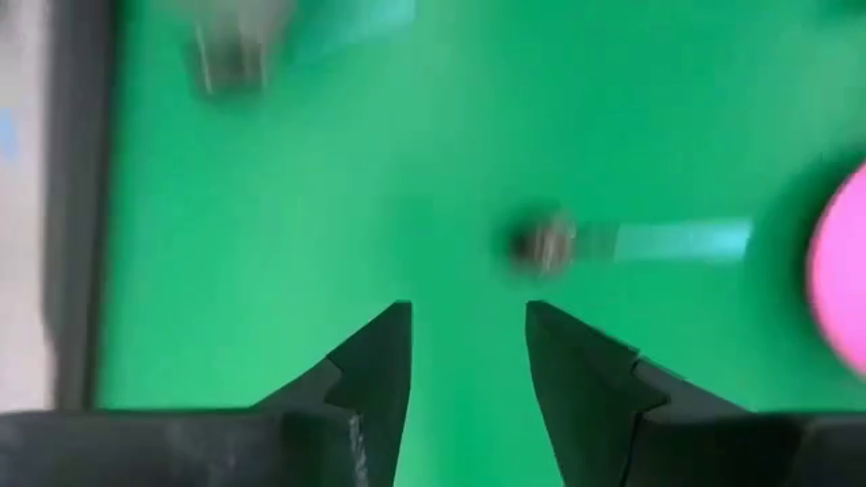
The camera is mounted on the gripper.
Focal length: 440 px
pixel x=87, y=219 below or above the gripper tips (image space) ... Above
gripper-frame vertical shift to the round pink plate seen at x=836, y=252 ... Down by 65 millimeters
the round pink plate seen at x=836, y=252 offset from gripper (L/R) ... Right by 306 millimeters
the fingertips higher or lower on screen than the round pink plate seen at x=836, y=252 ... Lower
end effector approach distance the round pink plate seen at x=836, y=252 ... 226 millimeters
